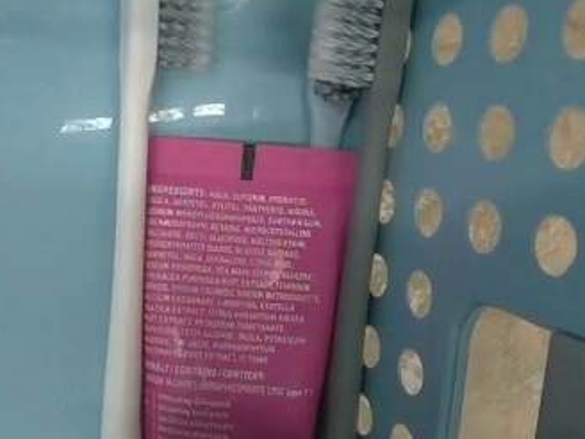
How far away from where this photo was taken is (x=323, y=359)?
0.15 meters

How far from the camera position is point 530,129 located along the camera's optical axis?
115mm

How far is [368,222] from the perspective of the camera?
152mm

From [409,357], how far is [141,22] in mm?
79

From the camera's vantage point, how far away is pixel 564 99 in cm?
10.9

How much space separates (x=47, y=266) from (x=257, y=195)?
0.04 m

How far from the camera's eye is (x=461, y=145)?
130 mm

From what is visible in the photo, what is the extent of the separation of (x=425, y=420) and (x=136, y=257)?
0.06 meters

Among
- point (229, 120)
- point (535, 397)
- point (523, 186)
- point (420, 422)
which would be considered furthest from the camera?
point (535, 397)

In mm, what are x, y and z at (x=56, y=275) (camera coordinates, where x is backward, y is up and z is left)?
(-153, -11, 48)

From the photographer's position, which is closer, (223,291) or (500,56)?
(500,56)

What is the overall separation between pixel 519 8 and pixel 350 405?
0.267 feet

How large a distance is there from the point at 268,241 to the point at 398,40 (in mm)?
44

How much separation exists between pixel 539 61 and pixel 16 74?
0.09 m

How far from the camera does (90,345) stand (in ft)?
0.51

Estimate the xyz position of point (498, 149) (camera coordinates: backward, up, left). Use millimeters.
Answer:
(-122, 11, -31)

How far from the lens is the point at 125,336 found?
150 mm

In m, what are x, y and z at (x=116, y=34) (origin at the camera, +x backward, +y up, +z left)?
(-0.150, 0.035, 0.034)

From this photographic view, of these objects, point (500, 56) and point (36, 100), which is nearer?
point (500, 56)

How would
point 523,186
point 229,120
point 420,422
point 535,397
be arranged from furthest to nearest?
point 535,397 → point 229,120 → point 420,422 → point 523,186

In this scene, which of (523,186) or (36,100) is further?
(36,100)

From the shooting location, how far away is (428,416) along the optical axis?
5.35 inches

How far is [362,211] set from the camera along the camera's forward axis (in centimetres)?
15.2
